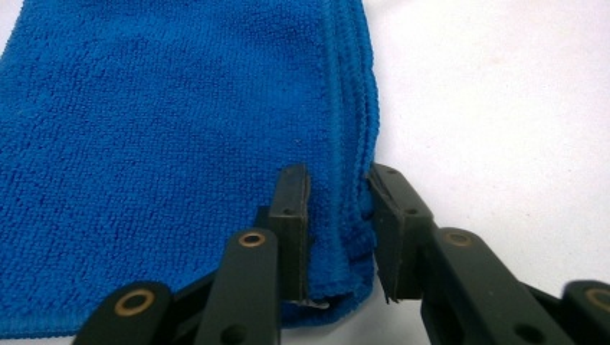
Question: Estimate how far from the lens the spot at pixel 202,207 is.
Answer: roughly 9.7 cm

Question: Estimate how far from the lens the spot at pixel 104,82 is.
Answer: roughly 11.6 cm

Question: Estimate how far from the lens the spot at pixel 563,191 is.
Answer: roughly 11.3 cm

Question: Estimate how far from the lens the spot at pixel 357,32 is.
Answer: roughly 11.9 cm

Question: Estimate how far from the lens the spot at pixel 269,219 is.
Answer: roughly 7.1 cm

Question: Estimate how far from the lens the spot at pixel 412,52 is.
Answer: roughly 14.1 cm

